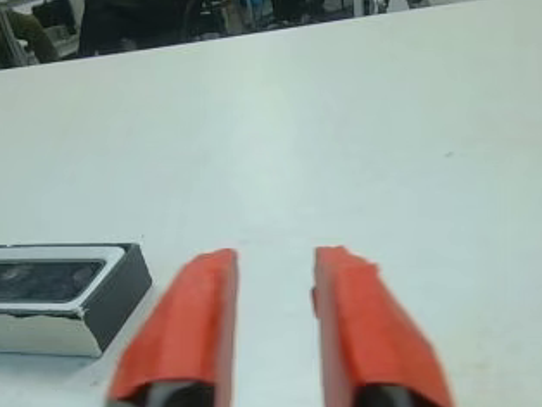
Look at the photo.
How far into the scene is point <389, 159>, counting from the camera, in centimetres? I'd say 30.4 centimetres.
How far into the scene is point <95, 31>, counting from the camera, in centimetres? I'd say 230.1 centimetres.
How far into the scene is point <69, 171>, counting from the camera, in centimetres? I'd say 38.5 centimetres.
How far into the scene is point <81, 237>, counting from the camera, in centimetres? I'd say 28.2 centimetres.
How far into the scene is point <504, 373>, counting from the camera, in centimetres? I'd say 14.5 centimetres.
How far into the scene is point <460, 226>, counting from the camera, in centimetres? I'd say 22.5 centimetres.
